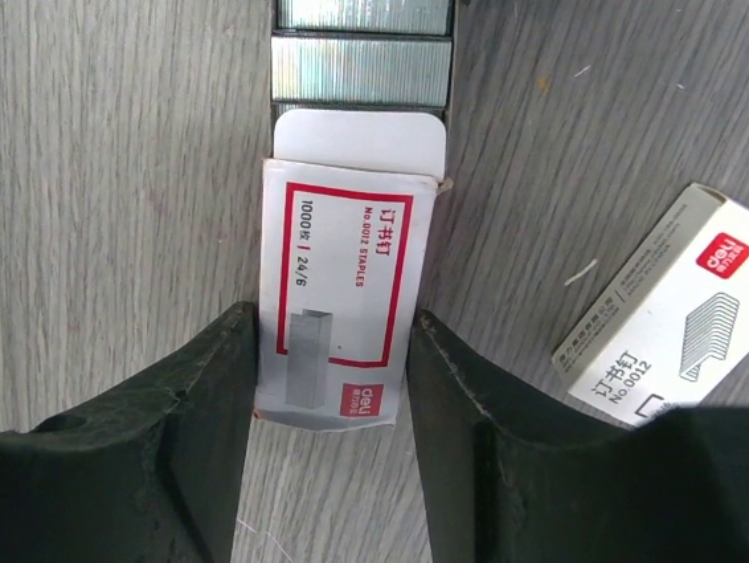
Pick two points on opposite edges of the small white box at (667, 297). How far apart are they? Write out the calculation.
True size ≈ 3.3 cm
Endpoints: (626, 264), (742, 357)
Size in the image = sqrt((742 - 626)^2 + (357 - 264)^2) = 149 px
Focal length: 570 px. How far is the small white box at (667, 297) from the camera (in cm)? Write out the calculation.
Distance from the camera = focal length * true size / size in the image = 570 * 3.3 / 149 = 12.6 cm
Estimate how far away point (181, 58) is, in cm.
12.5
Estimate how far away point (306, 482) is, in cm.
17.6
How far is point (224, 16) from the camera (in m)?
0.12
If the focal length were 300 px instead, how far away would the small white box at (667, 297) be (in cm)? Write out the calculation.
Distance from the camera = focal length * true size / size in the image = 300 * 3.3 / 149 = 6.6 cm
